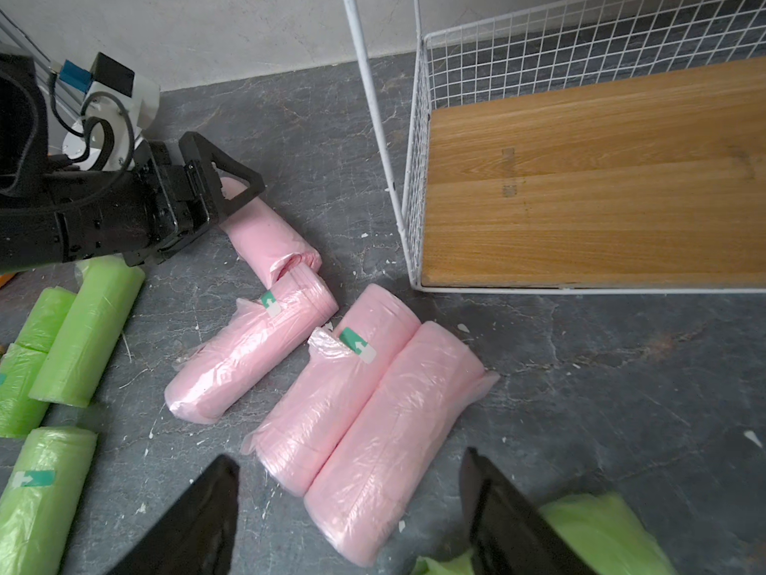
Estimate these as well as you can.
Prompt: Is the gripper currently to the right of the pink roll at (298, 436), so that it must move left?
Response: Yes.

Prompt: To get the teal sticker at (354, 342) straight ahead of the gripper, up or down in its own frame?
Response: Down.

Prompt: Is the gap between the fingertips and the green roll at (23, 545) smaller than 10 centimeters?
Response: No.

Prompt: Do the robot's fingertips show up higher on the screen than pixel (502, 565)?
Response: Yes.

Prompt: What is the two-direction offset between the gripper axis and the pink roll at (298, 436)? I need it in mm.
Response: 37 millimeters to the left, 89 millimeters down.

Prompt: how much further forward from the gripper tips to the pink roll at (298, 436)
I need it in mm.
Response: 84 millimeters.

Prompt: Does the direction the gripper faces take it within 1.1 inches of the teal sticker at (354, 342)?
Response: No.

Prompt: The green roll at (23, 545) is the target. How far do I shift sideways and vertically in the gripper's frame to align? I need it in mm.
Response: 241 millimeters to the left, 183 millimeters down.

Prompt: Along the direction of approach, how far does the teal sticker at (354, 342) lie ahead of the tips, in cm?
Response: 12 centimeters.

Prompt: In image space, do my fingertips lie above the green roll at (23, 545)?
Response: Yes.

